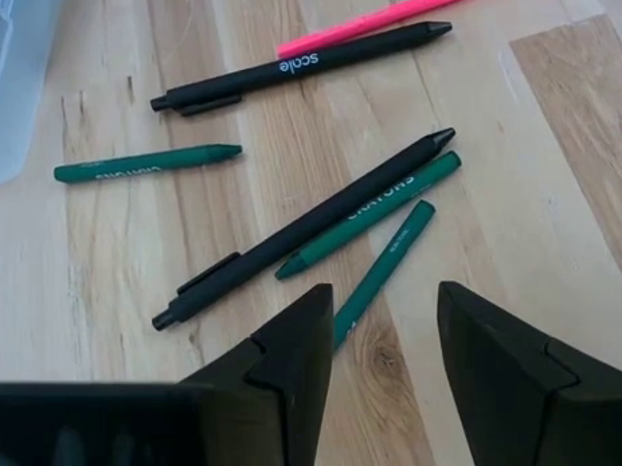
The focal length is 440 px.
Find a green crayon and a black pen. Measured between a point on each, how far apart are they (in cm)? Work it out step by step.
Green crayon: at (379, 208), depth: about 17.6 cm
Black pen: at (218, 91), depth: about 20.3 cm
Gap across the image: about 9.2 cm
Depth gap = 20.3 - 17.6 = 2.7 cm
Straight-line distance = sqrt(gap across the image^2 + depth gap^2) = sqrt(9.2^2 + 2.7^2) = 9.6 cm
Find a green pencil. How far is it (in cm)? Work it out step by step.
Pixel: (206, 155)
Edge pixels: (54, 177), (240, 149)
Apparent span = sqrt((240 - 54)^2 + (177 - 149)^2) = 188 px
True span: about 8.9 cm
Depth = focal length * true span / apparent span = 440 * 8.9 / 188 = 20.8 cm
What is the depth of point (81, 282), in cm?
18.7
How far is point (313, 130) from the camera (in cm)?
19.8
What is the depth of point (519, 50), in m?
0.198
